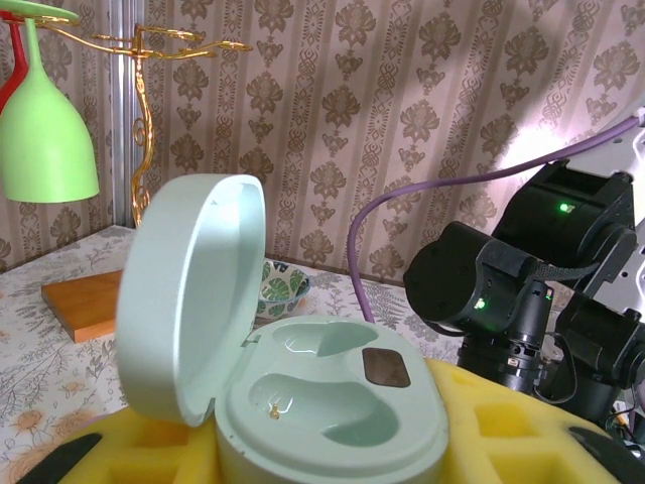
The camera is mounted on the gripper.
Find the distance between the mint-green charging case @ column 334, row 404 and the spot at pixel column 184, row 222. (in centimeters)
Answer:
Roughly 4.1 cm in a straight line.
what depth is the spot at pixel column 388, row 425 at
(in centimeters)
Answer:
Roughly 6.3 cm from the viewpoint.
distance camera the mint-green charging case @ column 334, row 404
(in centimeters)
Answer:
7.0 cm, roughly.
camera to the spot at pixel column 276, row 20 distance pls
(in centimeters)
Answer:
66.8 cm or so.
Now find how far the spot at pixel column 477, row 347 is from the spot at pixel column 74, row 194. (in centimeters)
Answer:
Roughly 39.4 cm.
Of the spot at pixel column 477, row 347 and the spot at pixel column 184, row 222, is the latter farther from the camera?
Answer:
No.
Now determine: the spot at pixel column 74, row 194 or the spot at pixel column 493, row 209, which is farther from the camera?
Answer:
That would be the spot at pixel column 493, row 209.
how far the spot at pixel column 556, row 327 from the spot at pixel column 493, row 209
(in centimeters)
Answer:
Looks like 31.7 cm.
